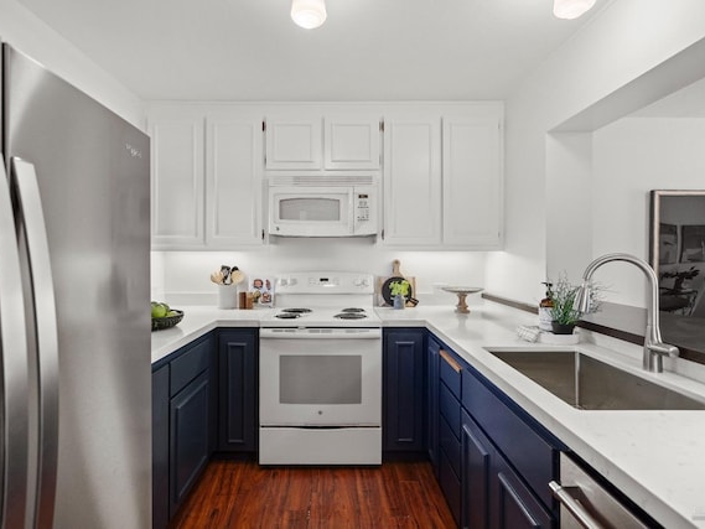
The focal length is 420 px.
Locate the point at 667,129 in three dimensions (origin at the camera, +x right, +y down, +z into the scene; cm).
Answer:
(240, -103, 325)

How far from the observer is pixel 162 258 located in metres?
3.16

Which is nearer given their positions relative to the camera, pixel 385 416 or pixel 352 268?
pixel 385 416

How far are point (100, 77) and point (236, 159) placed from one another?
2.94 ft

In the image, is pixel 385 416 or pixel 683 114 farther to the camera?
pixel 683 114

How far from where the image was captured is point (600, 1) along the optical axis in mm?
1807

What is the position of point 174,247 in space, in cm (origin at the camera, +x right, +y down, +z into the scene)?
(-125, -12, 287)

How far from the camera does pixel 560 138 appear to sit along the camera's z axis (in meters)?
2.37

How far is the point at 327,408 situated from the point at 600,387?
4.71 feet

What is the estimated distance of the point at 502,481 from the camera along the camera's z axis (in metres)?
1.35

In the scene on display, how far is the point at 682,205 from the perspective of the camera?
3.24 m

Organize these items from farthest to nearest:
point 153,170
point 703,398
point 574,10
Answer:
point 153,170 → point 574,10 → point 703,398

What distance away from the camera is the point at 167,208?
286 centimetres

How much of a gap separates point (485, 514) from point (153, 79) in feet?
9.38

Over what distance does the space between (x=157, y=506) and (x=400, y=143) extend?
2504mm

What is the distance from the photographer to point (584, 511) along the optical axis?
869 millimetres

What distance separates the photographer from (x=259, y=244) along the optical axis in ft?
9.52

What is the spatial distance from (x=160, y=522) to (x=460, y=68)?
2728 mm

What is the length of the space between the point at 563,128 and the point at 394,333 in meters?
1.49

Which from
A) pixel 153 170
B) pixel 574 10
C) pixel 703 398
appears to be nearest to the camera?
pixel 703 398

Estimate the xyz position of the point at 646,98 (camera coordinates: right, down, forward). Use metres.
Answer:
(1.31, -0.74, 1.90)

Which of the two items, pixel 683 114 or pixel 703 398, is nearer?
pixel 703 398

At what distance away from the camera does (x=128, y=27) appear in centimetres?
195
